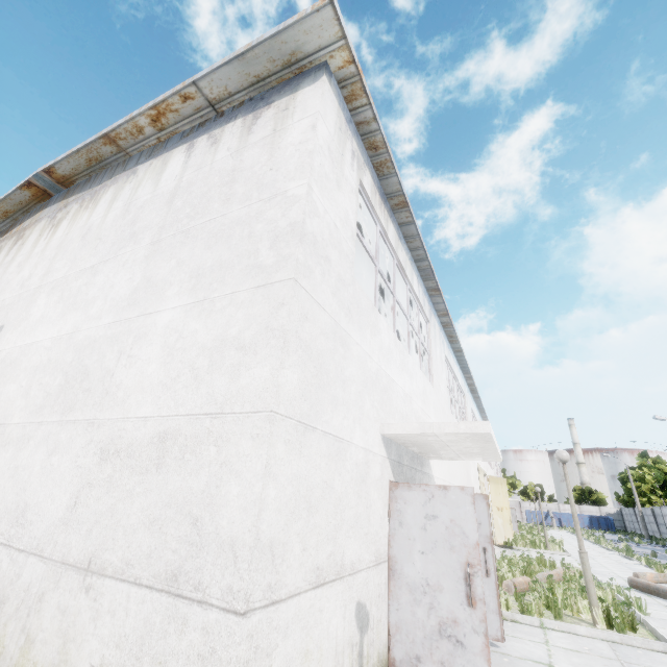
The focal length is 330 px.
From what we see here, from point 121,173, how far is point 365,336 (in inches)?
261

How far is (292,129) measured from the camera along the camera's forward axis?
4.64m

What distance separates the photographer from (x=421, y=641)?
405cm

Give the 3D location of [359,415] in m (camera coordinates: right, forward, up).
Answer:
(0.33, 4.33, -1.06)

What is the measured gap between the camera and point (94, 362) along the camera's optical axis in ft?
14.4

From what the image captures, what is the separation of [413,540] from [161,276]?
4.97 meters

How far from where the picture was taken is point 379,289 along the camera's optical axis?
10797 mm

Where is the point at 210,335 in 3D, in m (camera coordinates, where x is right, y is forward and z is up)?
(-1.31, 3.54, -0.02)

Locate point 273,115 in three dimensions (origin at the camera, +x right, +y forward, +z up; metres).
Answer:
(-0.92, 5.11, 3.34)

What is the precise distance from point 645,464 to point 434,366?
59157 mm

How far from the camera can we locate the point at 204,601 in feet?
7.63

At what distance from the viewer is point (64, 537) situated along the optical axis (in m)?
3.23

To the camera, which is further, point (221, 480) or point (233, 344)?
point (233, 344)

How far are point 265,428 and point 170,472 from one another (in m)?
1.04

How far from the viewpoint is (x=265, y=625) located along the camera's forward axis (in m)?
2.34

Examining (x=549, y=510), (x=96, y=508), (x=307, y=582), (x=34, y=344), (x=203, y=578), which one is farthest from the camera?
(x=549, y=510)

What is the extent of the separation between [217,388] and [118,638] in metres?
1.96

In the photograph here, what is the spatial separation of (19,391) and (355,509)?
5.24m

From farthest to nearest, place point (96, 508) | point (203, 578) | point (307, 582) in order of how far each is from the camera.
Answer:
point (96, 508) > point (307, 582) > point (203, 578)

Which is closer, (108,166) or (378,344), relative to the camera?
(378,344)

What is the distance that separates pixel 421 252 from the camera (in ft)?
28.9

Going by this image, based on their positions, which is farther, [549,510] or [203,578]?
[549,510]

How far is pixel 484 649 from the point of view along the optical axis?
3.77m
